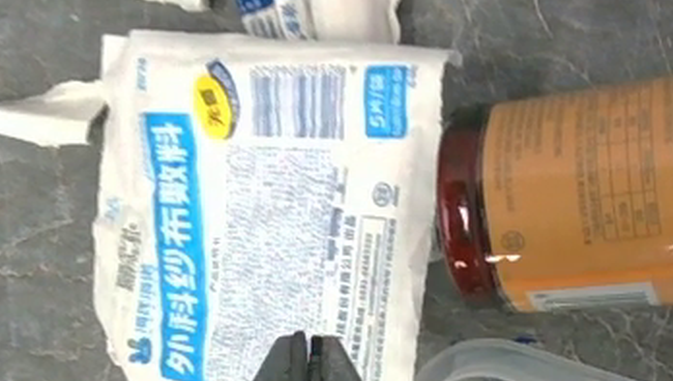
Operator: what's the gap in depth from the surface at (229, 89) to the surface at (47, 20)
Tell me briefly.
Robot: 5.4 cm, approximately.
Operator: what's the gap in depth from the surface at (639, 296) to the surface at (478, 72)
Tell me briefly.
Robot: 4.6 cm, approximately.
Operator: what's the gap in depth from the surface at (457, 198) to the surface at (250, 103)
Tell me briefly.
Robot: 4.2 cm, approximately.
Operator: Is the gap between the camera and the surface at (167, 298) smaller than 9 cm? (yes/no)
Robot: No.
Operator: Calculate the distance from the surface at (229, 89) to the surface at (478, 72). Tell me briefly.
Robot: They're about 6.0 cm apart.
